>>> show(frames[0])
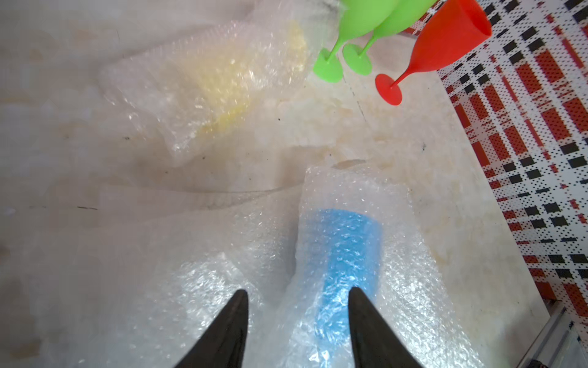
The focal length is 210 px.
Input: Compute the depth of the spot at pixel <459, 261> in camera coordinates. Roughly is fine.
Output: 38 cm.
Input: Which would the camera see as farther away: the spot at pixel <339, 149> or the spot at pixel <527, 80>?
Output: The spot at pixel <527, 80>.
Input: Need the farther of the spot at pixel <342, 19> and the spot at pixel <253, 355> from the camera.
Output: The spot at pixel <342, 19>.
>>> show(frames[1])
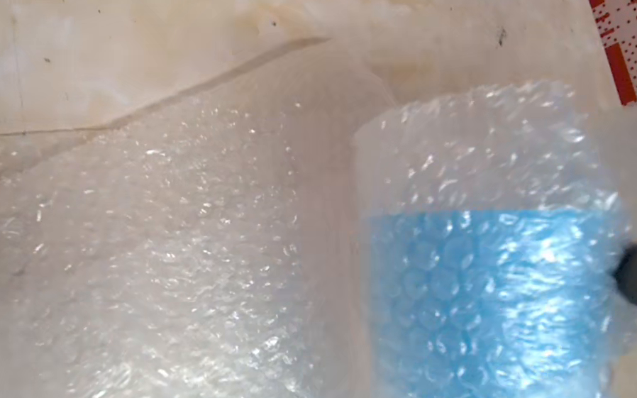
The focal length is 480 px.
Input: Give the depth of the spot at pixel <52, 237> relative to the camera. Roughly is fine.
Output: 17 cm.
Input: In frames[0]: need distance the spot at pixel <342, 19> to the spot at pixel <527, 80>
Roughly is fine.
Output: 51 cm.
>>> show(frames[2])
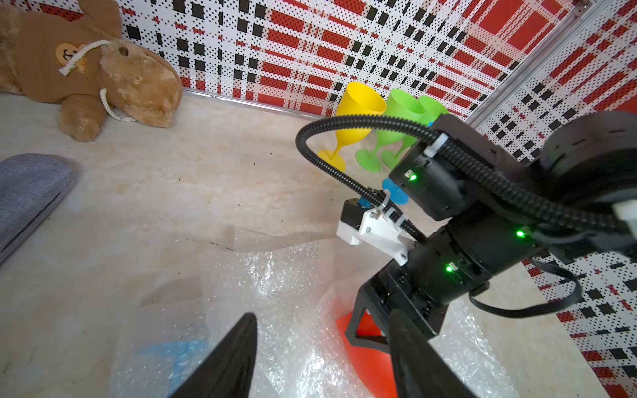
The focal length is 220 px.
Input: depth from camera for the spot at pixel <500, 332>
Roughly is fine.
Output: 44 cm.
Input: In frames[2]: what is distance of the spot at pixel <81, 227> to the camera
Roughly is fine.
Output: 28 cm.
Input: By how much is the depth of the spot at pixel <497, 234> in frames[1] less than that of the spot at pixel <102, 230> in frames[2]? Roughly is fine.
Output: 12 cm.
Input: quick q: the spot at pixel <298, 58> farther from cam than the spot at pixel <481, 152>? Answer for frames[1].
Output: Yes.
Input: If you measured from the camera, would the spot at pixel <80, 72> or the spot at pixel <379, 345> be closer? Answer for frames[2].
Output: The spot at pixel <379, 345>.
